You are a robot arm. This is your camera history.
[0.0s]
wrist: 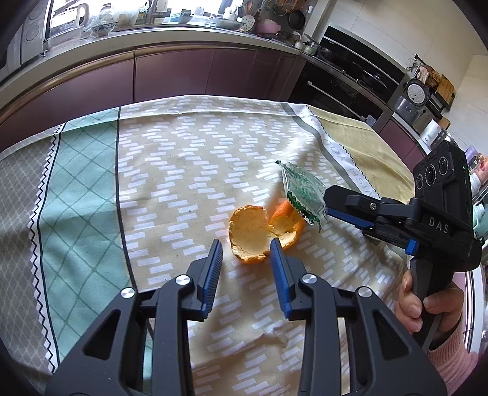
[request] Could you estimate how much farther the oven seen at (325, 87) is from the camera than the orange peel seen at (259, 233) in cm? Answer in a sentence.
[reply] Subtracting the depth of the orange peel seen at (259, 233) from that of the oven seen at (325, 87) gives 112.2 cm.
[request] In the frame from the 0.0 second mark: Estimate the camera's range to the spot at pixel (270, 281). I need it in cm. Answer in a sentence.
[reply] Seen from the camera, the spot at pixel (270, 281) lies at a depth of 13.0 cm.
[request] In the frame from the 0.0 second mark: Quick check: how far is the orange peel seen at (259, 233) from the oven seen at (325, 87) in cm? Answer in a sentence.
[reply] A straight line from the orange peel seen at (259, 233) to the oven seen at (325, 87) would be 159.2 cm long.
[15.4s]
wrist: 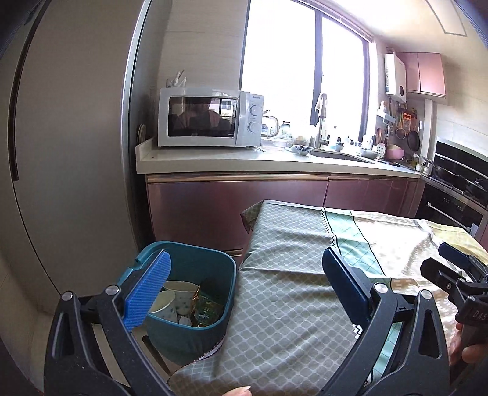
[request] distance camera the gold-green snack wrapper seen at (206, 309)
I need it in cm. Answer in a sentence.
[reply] The estimated depth of the gold-green snack wrapper seen at (206, 309) from the camera is 32.9 cm.
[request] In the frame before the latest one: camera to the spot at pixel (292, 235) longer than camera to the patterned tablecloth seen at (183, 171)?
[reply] no
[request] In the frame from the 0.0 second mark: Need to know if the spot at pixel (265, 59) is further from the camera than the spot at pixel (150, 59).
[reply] yes
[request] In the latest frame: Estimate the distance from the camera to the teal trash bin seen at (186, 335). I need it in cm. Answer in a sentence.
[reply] The camera is separated from the teal trash bin seen at (186, 335) by 21.1 cm.
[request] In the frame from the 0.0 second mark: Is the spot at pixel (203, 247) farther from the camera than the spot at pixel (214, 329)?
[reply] yes
